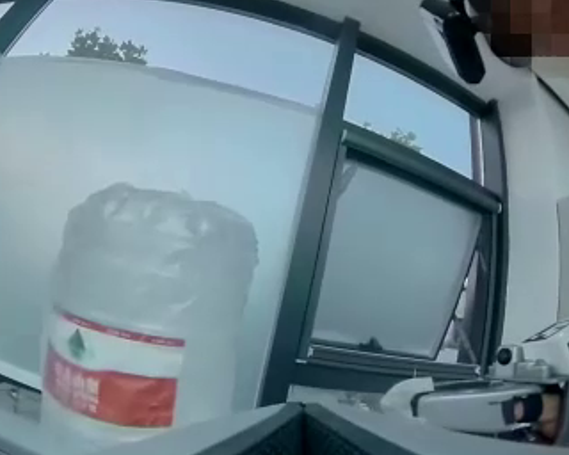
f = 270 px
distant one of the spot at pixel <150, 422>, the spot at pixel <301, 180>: the spot at pixel <301, 180>
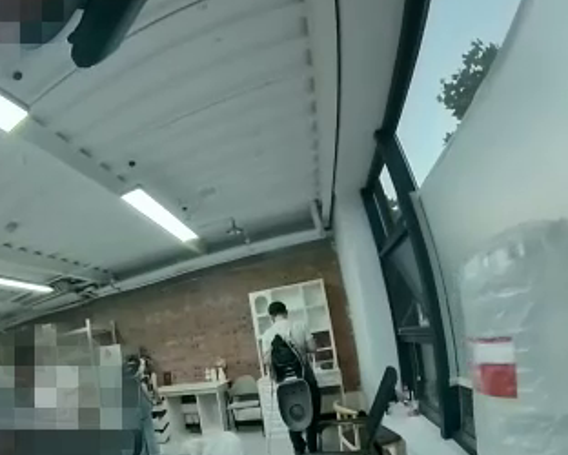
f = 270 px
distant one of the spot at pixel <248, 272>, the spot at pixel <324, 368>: the spot at pixel <248, 272>
